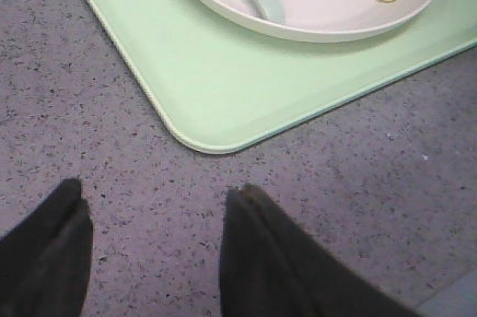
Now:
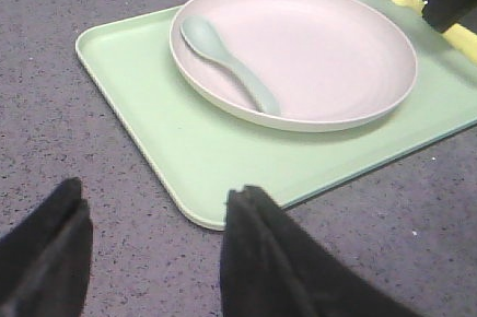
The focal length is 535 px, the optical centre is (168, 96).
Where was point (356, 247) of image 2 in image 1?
[361, 173]
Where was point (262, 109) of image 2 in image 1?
[264, 15]
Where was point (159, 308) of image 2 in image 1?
[144, 239]
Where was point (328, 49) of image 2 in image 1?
out of view
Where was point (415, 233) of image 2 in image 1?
[425, 157]
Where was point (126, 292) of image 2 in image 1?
[108, 221]
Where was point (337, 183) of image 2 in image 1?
[344, 101]
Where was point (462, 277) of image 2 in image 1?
[473, 206]
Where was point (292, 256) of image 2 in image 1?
on the gripper
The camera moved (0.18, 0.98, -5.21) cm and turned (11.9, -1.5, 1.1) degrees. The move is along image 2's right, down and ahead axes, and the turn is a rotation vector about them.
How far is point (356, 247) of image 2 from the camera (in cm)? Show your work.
Match in image 1: (361, 173)
Lens distortion: small
Without the rotation = (361, 173) rotated by (-11.9, 1.5, -1.1) degrees = (391, 289)
Disparity in y = 289 − 247 = 42 px
Pixels from centre = 289 − 96 = 193 px
Depth = (focal length × move down − pixels from centre × move ahead) ÷ disparity = (535 × 0.98 − 193 × (-5.21)) ÷ 42 = (524.3 − (-1005.53)) ÷ 42 = 1529.83 ÷ 42 = 36.4 cm
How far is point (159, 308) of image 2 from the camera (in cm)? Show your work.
Match in image 1: (144, 239)
Lens distortion: small
Without the rotation = (144, 239) rotated by (-11.9, 1.5, -1.1) degrees = (161, 367)
Disparity in y = 367 − 308 = 59 px
Pixels from centre = 367 − 96 = 271 px
Depth = (focal length × move down − pixels from centre × move ahead) ÷ disparity = (535 × 0.98 − 271 × (-5.21)) ÷ 59 = (524.3 − (-1411.91)) ÷ 59 = 1936.21 ÷ 59 = 32.8 cm
